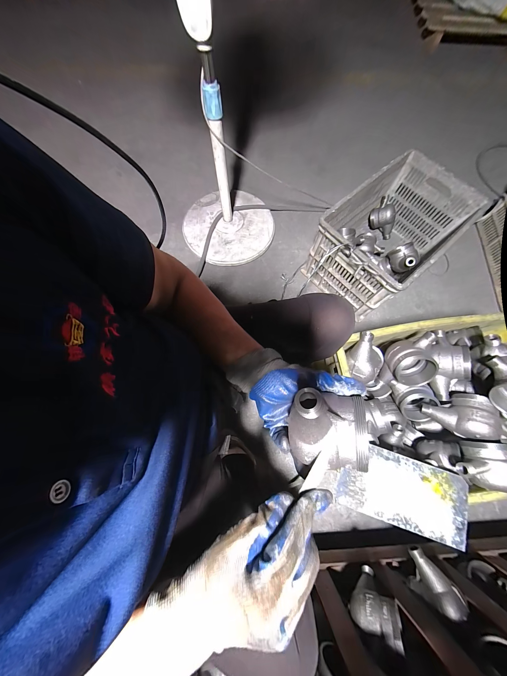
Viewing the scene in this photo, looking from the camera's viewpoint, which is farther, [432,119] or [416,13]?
[416,13]

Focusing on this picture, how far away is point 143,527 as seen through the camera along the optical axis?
16.8 cm

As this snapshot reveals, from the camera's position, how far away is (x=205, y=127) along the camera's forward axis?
1.035 metres

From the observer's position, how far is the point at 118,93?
2.756 ft

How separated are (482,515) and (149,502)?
1007mm

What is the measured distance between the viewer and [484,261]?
90.4 cm

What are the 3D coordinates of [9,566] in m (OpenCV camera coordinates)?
(-0.117, 0.109, 0.106)

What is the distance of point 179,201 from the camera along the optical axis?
1.020 meters

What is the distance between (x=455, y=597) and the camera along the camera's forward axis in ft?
1.341

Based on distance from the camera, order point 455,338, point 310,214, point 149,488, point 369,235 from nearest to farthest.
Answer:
point 149,488 < point 455,338 < point 369,235 < point 310,214

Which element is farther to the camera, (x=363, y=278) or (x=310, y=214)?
(x=310, y=214)

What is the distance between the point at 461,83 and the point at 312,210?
965mm

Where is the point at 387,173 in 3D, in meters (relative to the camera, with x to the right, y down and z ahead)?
(0.438, -0.535, 0.726)

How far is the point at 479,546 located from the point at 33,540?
2.987 feet

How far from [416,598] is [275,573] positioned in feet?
1.677

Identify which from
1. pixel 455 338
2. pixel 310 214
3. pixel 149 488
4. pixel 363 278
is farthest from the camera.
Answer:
pixel 310 214

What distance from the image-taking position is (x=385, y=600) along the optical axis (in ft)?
1.356

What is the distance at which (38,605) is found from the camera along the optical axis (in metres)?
0.130

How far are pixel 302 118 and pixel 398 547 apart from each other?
1.637 meters

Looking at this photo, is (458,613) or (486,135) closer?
(458,613)

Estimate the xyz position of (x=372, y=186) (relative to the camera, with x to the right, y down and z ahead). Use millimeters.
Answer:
(386, -491, 722)

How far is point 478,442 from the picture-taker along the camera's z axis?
426mm

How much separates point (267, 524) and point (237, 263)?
2.759 feet
